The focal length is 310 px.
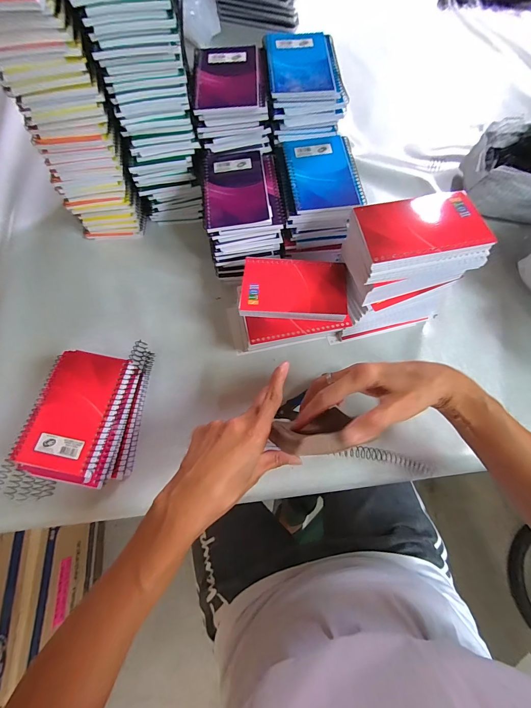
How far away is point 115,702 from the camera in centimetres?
95.4

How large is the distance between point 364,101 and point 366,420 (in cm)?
68.1

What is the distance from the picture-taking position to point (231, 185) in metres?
0.415

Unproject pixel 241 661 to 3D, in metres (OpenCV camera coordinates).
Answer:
(-0.029, 0.374, 0.381)

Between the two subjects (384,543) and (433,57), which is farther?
(433,57)

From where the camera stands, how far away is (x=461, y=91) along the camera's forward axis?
0.656 metres

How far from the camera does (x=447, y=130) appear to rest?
0.604 m

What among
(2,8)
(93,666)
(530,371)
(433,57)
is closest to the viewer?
(93,666)

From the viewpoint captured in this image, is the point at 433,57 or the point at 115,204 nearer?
the point at 115,204

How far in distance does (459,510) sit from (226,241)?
4.115ft

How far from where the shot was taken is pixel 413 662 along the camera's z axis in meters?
0.243

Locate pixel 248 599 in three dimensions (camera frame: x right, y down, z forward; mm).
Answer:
(-24, 350, 447)

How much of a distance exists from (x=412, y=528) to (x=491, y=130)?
60.7 centimetres

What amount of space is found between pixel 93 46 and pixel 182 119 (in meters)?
0.107

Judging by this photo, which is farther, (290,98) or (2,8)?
(290,98)

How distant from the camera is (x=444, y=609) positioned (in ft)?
1.193

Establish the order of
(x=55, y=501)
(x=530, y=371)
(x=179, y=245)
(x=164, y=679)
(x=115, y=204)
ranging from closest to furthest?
(x=55, y=501) < (x=530, y=371) < (x=115, y=204) < (x=179, y=245) < (x=164, y=679)

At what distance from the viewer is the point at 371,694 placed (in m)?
0.226

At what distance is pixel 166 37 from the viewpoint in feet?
1.073

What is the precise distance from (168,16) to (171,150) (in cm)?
13.5

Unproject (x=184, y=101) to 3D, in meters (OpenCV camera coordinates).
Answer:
(-0.098, -0.306, 0.380)

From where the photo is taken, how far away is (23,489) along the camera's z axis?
0.353m

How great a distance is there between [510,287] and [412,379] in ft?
1.069
